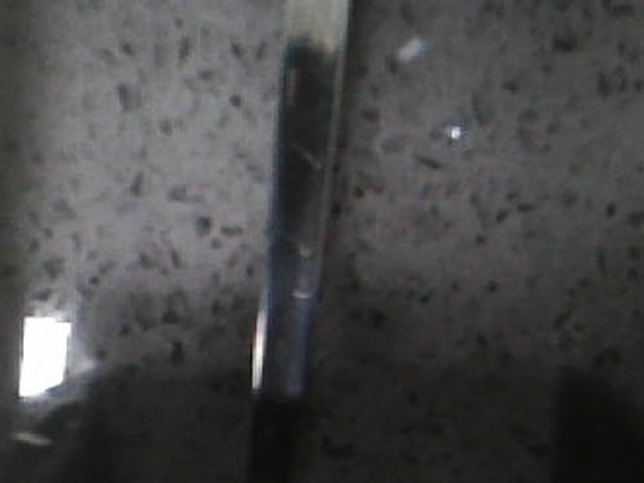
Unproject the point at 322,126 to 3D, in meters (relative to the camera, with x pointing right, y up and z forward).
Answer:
(0.000, 0.015, 0.122)

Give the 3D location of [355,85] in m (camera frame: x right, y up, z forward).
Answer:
(0.004, 0.020, 0.123)

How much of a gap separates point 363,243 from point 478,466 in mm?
33

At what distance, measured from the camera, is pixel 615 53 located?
123 millimetres

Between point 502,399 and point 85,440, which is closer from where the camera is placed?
point 85,440

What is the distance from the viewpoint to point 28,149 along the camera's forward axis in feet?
0.403

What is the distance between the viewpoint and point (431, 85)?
12.3cm

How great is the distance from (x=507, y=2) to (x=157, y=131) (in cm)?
4.8

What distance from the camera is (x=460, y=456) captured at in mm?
128

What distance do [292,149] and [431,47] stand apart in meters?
0.022

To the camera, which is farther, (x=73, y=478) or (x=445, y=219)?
(x=445, y=219)

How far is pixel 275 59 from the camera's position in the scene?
0.401ft

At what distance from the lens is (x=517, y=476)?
5.04 inches

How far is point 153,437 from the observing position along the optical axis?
0.416 ft

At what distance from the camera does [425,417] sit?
0.417 ft

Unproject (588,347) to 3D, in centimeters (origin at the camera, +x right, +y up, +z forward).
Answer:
(3.5, -1.4, 12.7)

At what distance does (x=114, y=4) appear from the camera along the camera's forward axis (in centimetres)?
12.1

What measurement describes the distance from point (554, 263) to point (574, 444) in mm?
27

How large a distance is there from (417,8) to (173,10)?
0.102 feet

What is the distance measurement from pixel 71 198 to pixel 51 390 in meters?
0.025
